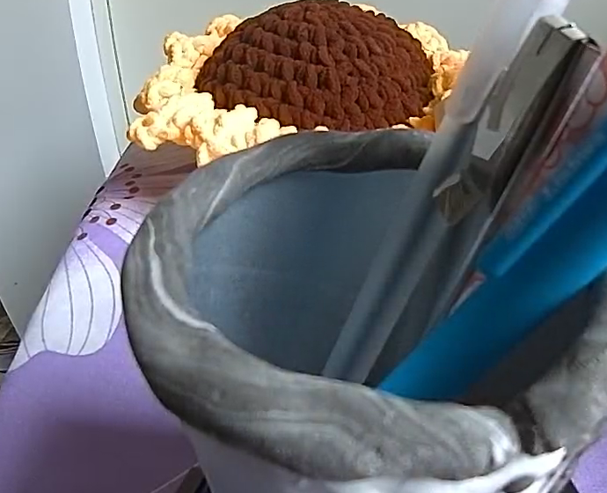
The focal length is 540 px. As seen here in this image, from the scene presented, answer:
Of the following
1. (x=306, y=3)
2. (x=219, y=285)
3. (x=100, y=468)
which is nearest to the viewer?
(x=219, y=285)

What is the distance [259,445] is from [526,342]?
1.54 inches

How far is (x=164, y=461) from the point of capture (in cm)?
15.2

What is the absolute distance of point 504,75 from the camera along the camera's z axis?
7.1 cm

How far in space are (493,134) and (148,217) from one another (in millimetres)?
50

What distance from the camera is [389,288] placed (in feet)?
0.293

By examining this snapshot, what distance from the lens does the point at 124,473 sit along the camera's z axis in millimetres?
149

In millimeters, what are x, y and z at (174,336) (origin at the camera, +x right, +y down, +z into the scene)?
(-14, 9, 55)

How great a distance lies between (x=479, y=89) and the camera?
0.248 ft

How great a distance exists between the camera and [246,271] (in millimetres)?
94

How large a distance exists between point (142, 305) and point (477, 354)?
44 mm

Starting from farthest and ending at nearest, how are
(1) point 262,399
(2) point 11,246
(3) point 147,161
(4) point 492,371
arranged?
(2) point 11,246, (3) point 147,161, (4) point 492,371, (1) point 262,399

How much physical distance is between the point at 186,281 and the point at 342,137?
43 mm

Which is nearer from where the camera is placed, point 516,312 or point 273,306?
point 516,312

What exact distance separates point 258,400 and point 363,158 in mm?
59

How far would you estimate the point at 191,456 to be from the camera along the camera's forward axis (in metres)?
0.153

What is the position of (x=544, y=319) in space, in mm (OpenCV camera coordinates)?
(31, 9, 64)

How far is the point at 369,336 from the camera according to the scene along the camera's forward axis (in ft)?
0.306

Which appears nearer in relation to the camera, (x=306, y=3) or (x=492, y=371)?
(x=492, y=371)

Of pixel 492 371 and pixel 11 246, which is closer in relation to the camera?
pixel 492 371

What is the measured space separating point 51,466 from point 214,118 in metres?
0.163

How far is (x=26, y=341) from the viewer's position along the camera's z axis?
203 mm

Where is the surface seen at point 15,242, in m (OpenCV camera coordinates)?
(-0.392, -0.020, 0.660)
